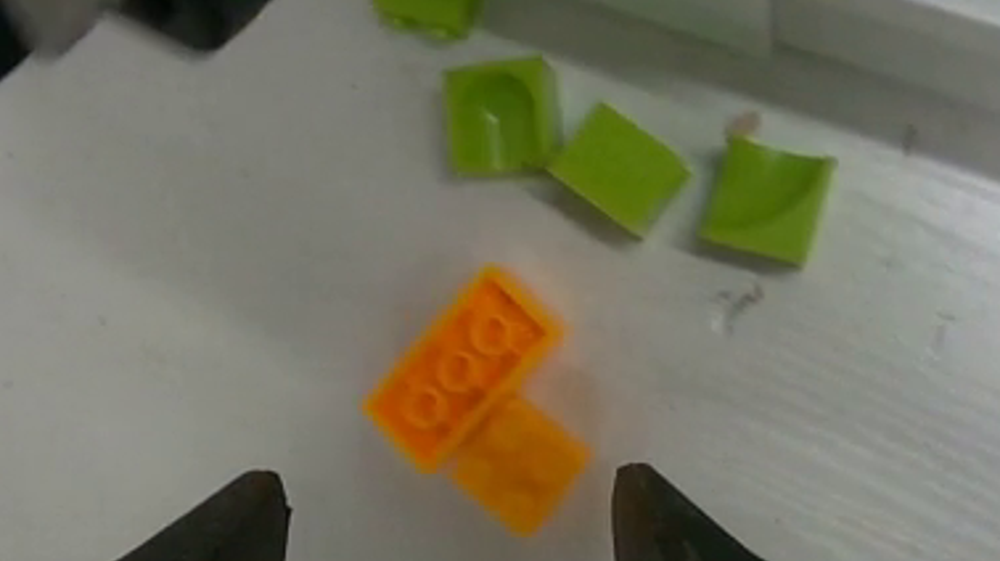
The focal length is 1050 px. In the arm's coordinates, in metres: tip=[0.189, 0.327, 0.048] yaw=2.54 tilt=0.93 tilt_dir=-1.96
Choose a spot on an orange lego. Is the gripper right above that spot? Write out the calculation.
Orange lego: at (482, 347)
Going straight down, the gripper lands at: (480, 478)
Error right in the image: about 0.001 m
Error up in the image: about 0.020 m
Image right, in the arm's axes = (cos(yaw), sin(yaw)) = (cos(2.54), sin(2.54)) = (-0.824, 0.566)
Image up, in the arm's axes = (-sin(yaw), cos(yaw)) = (-0.566, -0.824)
Move = error right * image right + error up * image up = 0.001 * (-0.824, 0.566) + 0.020 * (-0.566, -0.824) = (-0.012, -0.016) m
Goal = tip + move = (0.189, 0.327) + (-0.012, -0.016) = (0.177, 0.311) m
Length of the move = sqrt((-0.012)^2 + (-0.016)^2) = 0.02000 m
Lined up (within 0.02 m)? 0.02000 >= 0.02, so no
